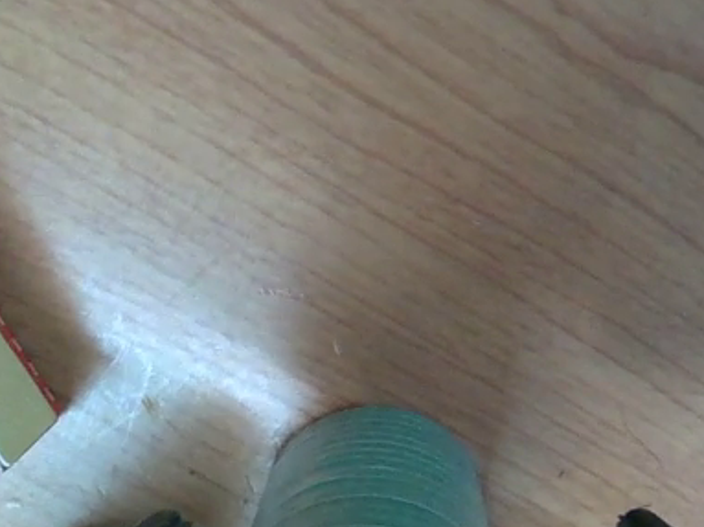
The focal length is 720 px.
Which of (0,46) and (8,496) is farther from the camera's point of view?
(8,496)

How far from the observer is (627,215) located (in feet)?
0.367

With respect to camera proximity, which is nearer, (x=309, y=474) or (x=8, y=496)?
(x=309, y=474)

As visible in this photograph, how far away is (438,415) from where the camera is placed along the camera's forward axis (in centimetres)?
12.4

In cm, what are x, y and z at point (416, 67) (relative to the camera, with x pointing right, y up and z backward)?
(1.0, 2.9, -10.9)

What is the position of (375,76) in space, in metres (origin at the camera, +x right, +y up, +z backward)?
(0.004, 0.028, -0.110)

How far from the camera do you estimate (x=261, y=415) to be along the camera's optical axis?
4.97 inches

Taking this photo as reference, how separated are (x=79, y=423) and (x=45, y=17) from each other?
0.068 meters

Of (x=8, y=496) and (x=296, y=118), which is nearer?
(x=296, y=118)

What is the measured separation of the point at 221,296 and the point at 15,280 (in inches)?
1.37

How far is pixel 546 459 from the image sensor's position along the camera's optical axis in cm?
12.4

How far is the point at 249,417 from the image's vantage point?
0.127 meters

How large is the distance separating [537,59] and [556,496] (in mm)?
75

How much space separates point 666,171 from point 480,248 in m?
0.031

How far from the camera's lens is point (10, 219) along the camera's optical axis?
121mm

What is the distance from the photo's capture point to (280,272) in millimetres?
119

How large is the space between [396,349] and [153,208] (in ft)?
0.150

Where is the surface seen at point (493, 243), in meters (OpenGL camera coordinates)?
(0.023, 0.003, -0.115)

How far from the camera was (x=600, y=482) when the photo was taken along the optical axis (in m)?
0.124

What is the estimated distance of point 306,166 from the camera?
11.4 centimetres

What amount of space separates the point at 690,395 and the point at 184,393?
87mm
